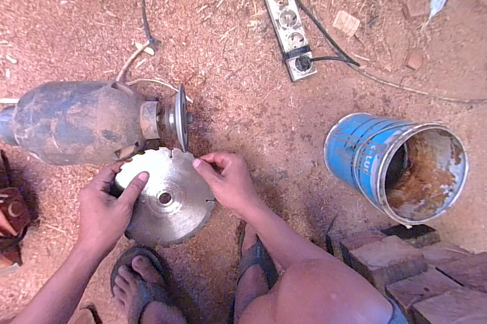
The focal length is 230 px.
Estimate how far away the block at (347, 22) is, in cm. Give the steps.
Edges: (335, 16), (357, 30)
Actual span ≈ 6.7 cm
Span in pixels = √((357 - 335)² + (30 - 16)²) = 26 px
Depth = focal length × actual span / span in pixels = 230 × 6.7 / 26 = 59.3 cm
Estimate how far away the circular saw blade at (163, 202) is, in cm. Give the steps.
Edges: (110, 193), (213, 193)
Actual span ≈ 18.2 cm
Span in pixels = 213 - 110 = 103 px
Depth = focal length × actual span / span in pixels = 230 × 18.2 / 103 = 40.6 cm
